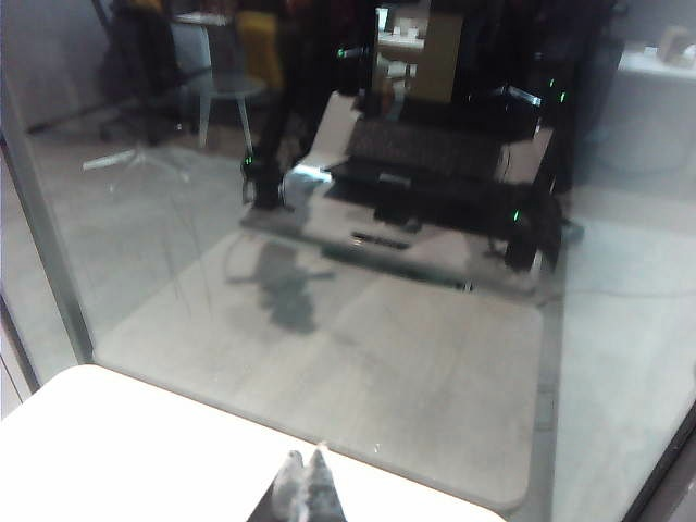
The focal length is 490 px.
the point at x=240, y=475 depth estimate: 66 cm
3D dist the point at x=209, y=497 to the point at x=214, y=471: 4 cm
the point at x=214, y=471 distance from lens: 66 cm
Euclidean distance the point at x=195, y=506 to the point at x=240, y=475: 6 cm
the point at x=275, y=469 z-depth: 67 cm
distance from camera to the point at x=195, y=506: 62 cm
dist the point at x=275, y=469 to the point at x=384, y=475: 15 cm
